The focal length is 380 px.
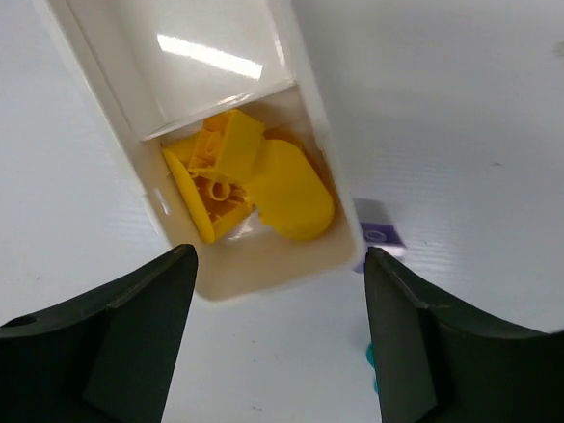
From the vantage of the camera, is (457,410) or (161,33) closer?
(457,410)

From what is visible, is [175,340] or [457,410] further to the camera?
[175,340]

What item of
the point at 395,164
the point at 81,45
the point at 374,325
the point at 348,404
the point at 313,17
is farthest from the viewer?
the point at 348,404

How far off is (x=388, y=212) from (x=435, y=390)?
19.1 cm

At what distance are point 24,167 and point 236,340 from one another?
0.623ft

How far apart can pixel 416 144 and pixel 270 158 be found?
95mm

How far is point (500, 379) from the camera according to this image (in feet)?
0.165

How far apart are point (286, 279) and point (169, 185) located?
0.082 meters

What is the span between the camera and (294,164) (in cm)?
20.4

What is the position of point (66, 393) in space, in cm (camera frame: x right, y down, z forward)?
(-3.9, 3.3, 6.9)

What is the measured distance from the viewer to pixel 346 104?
22.5 cm

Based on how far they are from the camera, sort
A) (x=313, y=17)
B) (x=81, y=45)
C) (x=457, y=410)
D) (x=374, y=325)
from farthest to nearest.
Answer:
(x=313, y=17) > (x=81, y=45) > (x=374, y=325) > (x=457, y=410)

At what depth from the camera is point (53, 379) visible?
0.065 metres

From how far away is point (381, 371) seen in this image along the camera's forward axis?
0.112m

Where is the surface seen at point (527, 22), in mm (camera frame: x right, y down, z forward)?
(137, -105, 206)

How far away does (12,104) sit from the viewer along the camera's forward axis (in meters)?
0.229

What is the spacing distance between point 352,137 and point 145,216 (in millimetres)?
145

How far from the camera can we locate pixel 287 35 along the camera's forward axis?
0.200 metres

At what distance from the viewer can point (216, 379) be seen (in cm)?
31.0

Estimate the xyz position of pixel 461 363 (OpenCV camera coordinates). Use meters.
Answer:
(0.027, 0.023, 0.057)

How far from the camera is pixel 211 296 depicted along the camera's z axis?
8.29 inches

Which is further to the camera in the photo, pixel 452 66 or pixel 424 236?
pixel 424 236

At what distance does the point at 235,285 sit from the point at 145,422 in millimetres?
114
